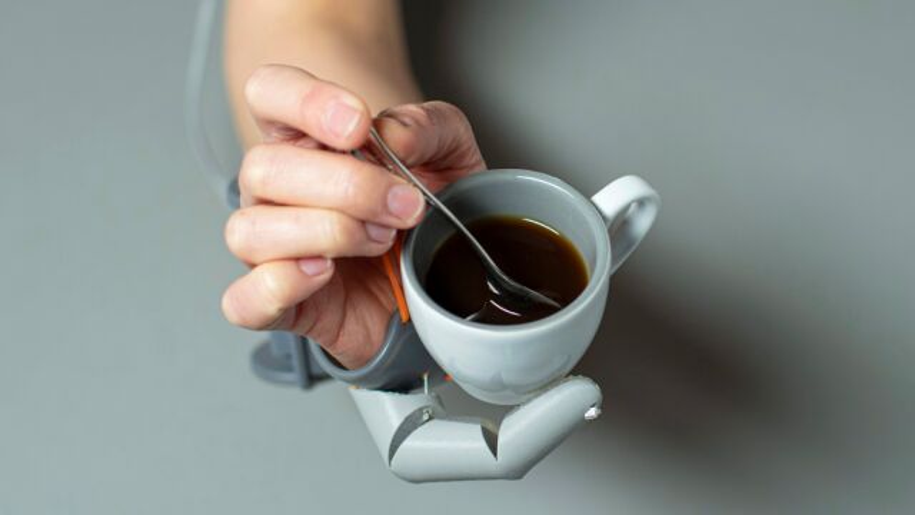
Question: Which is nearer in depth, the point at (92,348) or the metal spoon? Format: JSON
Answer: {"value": "metal spoon"}

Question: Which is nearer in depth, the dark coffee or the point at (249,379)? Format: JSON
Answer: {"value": "dark coffee"}

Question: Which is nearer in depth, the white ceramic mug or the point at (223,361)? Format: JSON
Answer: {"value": "white ceramic mug"}

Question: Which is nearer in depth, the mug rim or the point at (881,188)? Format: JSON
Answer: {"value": "mug rim"}

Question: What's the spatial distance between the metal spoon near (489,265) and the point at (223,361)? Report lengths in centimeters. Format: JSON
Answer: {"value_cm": 27.8}

